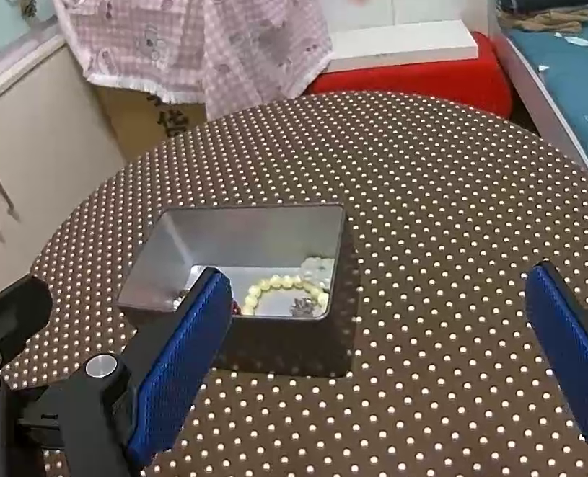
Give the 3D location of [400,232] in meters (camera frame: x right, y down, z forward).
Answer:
(0.088, -0.004, 0.365)

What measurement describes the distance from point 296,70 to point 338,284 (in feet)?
4.121

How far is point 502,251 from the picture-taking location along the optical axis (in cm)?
32.2

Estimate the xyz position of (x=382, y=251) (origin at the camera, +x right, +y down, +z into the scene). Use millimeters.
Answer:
(71, 11, 354)

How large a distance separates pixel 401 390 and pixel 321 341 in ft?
0.214

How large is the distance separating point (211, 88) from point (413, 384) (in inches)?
35.80

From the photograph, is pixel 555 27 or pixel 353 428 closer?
pixel 353 428

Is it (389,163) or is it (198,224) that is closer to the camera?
(198,224)

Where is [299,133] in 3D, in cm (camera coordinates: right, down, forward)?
(0.6, -12.1, 51.0)

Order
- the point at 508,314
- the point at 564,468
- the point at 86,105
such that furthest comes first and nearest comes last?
the point at 86,105
the point at 508,314
the point at 564,468

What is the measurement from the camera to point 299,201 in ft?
1.389

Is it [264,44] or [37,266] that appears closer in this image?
[37,266]

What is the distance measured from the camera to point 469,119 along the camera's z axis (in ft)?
1.497

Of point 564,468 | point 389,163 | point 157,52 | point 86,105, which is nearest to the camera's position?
point 564,468

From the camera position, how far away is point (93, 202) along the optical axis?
0.505 metres

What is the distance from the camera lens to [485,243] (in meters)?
0.332

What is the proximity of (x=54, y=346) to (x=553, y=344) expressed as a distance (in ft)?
1.281

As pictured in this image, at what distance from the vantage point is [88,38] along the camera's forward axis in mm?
1038

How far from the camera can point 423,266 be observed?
1.095 feet

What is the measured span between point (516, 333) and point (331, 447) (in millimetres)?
142

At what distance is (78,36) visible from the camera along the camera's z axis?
40.63 inches

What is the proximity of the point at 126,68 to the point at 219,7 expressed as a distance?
1.008ft

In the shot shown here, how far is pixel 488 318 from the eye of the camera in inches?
11.24
